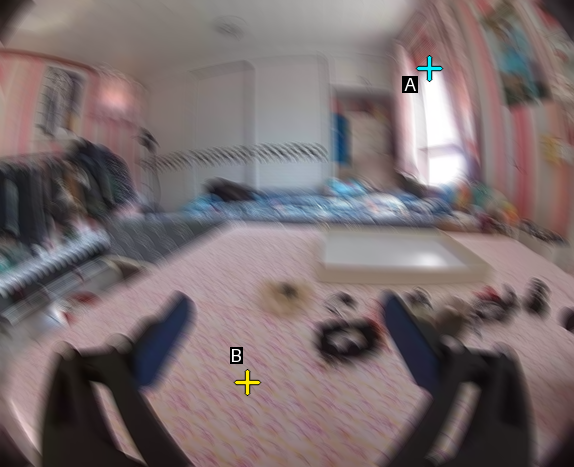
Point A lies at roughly 1650mm from the camera.
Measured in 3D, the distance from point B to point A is 2931mm.
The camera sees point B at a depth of 170mm.
